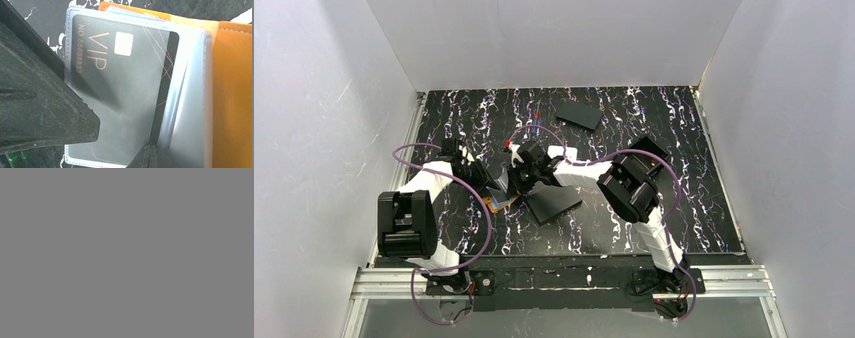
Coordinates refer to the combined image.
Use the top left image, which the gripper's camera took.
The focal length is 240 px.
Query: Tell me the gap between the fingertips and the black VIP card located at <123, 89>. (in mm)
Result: 41 mm.
